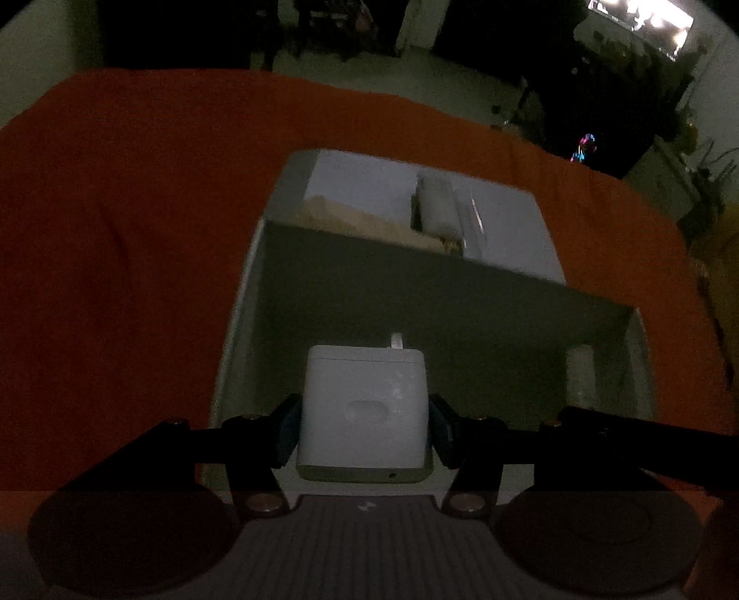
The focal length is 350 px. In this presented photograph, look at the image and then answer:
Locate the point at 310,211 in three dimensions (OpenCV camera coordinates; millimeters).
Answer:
(-51, -104, 302)

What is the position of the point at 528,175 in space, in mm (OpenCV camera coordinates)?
(319, -292, 577)

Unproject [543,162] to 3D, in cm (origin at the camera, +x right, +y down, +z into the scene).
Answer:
(38.8, -35.3, 61.9)

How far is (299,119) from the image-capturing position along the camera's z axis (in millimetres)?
511

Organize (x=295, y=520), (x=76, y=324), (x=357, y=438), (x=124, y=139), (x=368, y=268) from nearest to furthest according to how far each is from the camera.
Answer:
(x=295, y=520) → (x=357, y=438) → (x=368, y=268) → (x=76, y=324) → (x=124, y=139)

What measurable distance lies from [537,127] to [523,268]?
1.907 m

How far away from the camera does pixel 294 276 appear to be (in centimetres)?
23.9

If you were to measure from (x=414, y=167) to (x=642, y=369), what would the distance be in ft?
1.332

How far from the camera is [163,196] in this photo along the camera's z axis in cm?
37.4

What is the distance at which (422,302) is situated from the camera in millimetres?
258

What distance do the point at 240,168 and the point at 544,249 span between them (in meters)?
0.446

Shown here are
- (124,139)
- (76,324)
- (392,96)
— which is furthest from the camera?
(392,96)

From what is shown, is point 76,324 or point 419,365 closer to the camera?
point 419,365

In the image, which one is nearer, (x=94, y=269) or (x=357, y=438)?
(x=357, y=438)

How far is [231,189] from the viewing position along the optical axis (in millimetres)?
402

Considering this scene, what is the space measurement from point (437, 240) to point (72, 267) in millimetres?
427

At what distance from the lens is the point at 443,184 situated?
396 mm

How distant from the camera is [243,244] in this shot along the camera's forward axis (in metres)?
0.362

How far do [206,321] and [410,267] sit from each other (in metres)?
0.204

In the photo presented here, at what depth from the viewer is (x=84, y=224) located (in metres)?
0.327

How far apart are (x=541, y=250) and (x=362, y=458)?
44.0cm

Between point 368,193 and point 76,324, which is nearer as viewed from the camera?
point 76,324

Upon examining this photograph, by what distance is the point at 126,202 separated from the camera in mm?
358
